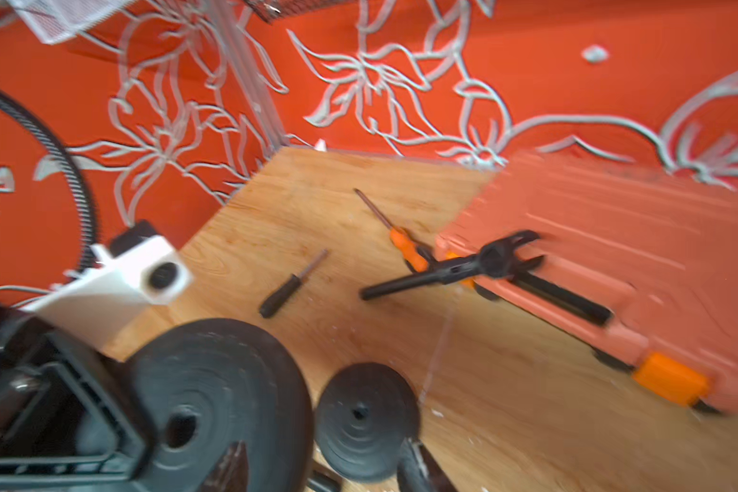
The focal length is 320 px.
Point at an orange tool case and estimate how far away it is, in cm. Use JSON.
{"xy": [663, 276], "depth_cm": 27.0}
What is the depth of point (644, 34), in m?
0.33
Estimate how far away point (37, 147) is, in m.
0.52
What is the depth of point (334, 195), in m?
0.61
